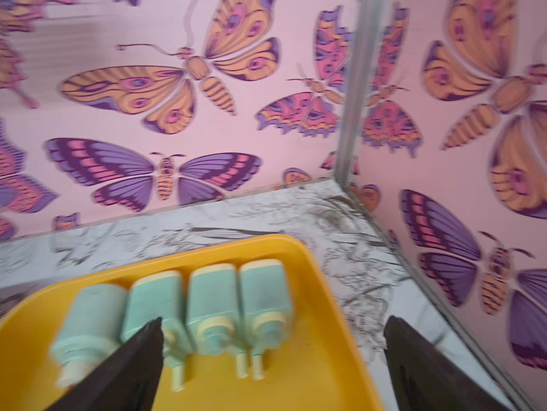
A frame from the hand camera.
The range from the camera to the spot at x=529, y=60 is 9 inches.
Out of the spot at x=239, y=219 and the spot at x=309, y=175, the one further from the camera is the spot at x=309, y=175.
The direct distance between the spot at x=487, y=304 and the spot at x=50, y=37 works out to 27 inches.
